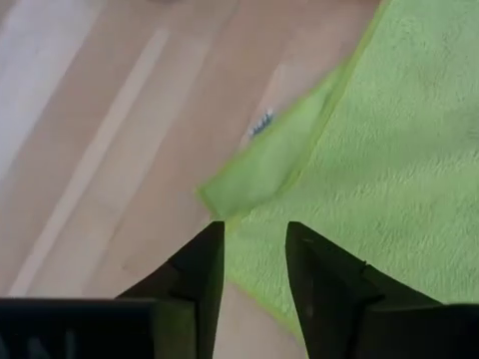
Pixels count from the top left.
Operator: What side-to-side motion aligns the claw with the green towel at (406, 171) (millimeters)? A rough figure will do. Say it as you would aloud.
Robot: right by ninety-seven millimetres
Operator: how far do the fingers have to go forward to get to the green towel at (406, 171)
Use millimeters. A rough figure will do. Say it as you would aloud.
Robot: eighty-eight millimetres
